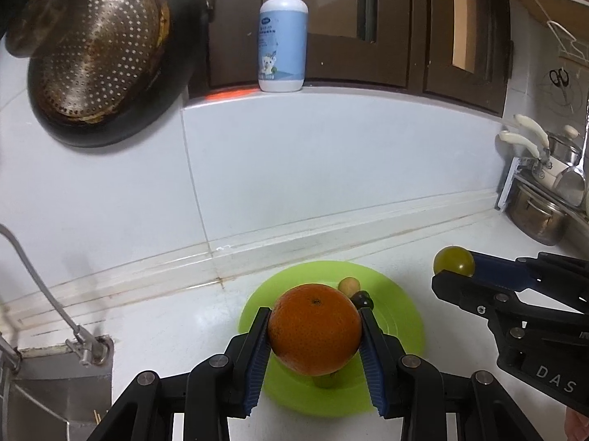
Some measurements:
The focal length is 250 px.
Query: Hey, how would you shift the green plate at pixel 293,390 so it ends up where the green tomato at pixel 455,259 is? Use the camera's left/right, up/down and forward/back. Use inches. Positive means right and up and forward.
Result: (4.1, 5.3, -3.5)
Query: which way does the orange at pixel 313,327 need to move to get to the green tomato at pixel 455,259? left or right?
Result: right
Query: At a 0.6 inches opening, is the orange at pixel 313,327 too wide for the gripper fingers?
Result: yes
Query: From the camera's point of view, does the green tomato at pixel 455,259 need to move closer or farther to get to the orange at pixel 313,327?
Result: closer
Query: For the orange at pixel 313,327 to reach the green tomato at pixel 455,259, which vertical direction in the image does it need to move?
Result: up
